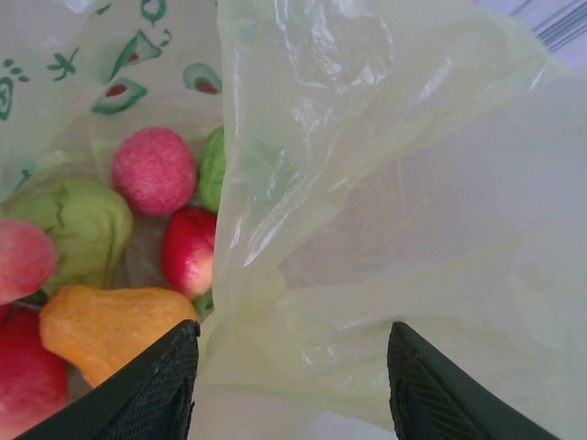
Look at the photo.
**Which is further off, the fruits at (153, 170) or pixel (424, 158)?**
pixel (424, 158)

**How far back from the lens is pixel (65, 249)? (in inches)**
approximately 7.8 in

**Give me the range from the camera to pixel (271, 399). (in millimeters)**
approximately 271 mm

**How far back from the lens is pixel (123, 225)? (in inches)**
approximately 8.7 in

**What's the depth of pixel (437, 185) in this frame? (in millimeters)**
approximately 336 mm

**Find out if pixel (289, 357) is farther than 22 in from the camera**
no

